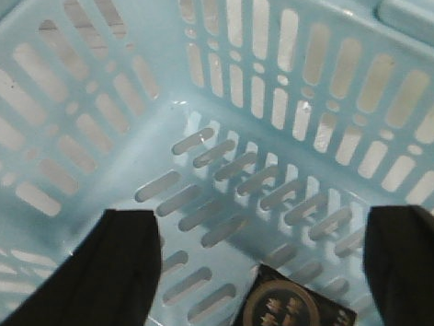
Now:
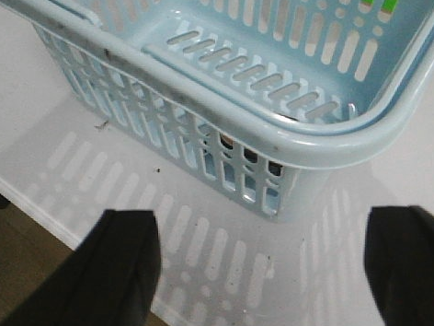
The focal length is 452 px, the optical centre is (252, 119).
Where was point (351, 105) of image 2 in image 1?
hidden
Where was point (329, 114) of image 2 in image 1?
hidden
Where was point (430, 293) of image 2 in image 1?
on the gripper
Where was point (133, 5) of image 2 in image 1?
[123, 116]
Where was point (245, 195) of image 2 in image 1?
out of view
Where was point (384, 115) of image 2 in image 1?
out of view
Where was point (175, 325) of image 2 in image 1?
out of view
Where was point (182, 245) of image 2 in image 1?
out of view
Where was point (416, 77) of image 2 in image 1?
out of view
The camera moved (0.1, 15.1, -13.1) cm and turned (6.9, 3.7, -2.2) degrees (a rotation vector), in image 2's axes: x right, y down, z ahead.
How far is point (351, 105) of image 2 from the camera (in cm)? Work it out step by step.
Same point in image 1: hidden, so can't triangulate
Depth ≈ 46.0 cm
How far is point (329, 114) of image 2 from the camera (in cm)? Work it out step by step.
Same point in image 1: hidden, so can't triangulate
Depth ≈ 45.3 cm
